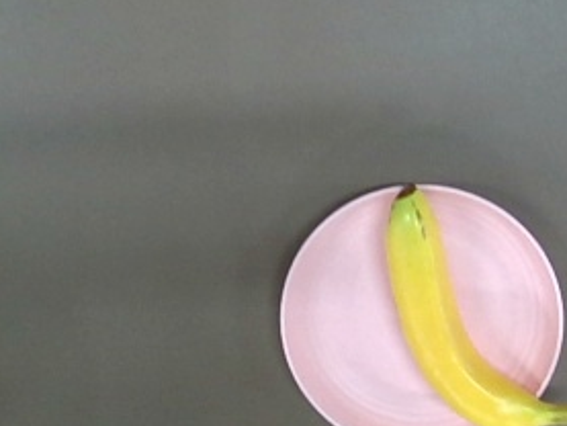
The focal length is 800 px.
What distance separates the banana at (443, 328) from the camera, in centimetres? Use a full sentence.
The depth of the banana at (443, 328) is 52.8cm.
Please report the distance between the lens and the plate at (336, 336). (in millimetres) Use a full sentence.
Measured from the camera, the plate at (336, 336) is 575mm away.
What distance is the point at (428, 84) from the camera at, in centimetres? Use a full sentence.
Relative to the camera, the point at (428, 84) sits at a depth of 54.2cm.
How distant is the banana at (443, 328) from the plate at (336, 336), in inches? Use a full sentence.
The distance from the plate at (336, 336) to the banana at (443, 328) is 3.3in.
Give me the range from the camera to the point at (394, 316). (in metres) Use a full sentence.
Looking through the camera, the point at (394, 316) is about 0.568m away.
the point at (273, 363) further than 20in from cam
yes
